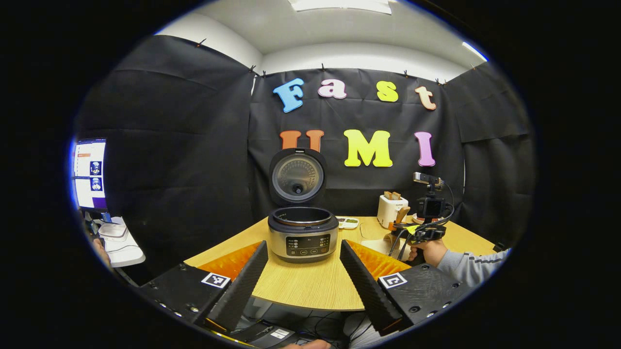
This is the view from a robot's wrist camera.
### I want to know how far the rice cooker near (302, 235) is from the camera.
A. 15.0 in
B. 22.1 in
A.

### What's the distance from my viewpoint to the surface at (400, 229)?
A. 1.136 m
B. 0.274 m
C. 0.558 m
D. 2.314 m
B.

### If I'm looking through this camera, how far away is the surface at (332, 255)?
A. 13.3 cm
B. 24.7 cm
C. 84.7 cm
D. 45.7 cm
D.

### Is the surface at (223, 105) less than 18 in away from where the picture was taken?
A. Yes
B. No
B.

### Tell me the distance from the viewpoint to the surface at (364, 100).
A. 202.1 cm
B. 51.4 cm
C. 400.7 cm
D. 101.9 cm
D.

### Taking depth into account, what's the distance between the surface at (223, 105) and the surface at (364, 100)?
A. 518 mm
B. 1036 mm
B.

